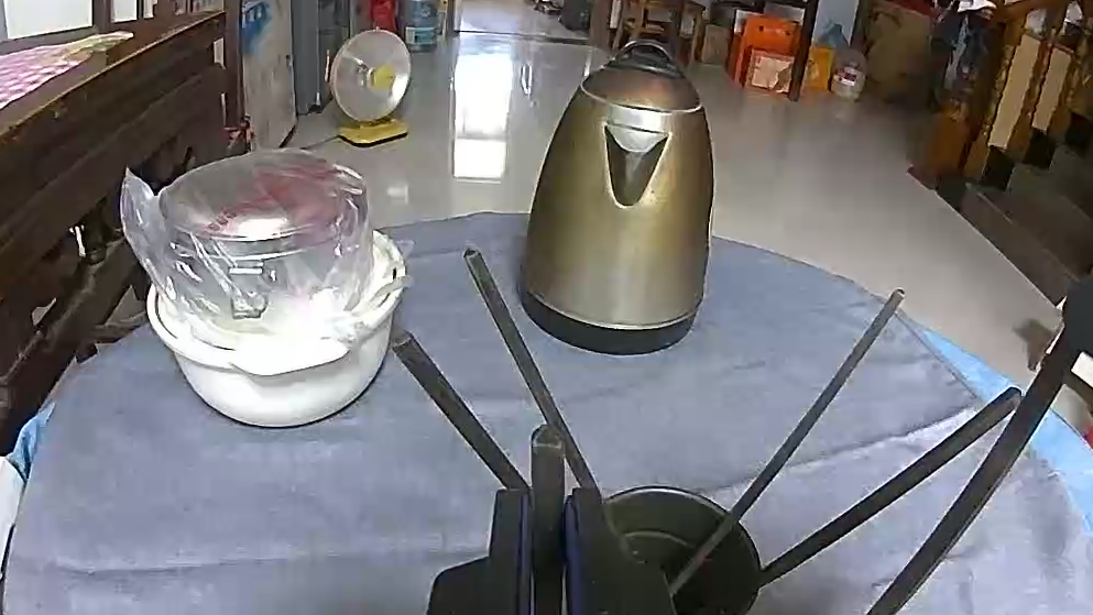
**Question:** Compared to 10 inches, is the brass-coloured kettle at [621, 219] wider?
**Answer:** no

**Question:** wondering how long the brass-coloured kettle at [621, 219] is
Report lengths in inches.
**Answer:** roughly 9.9 inches

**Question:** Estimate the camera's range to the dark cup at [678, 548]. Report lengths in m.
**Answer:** roughly 0.296 meters

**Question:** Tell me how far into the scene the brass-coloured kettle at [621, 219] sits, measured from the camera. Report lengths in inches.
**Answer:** roughly 18.8 inches

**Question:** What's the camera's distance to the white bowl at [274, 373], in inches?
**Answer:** roughly 14.7 inches

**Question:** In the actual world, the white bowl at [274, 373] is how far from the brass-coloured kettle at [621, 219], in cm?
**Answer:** roughly 26.0 centimeters

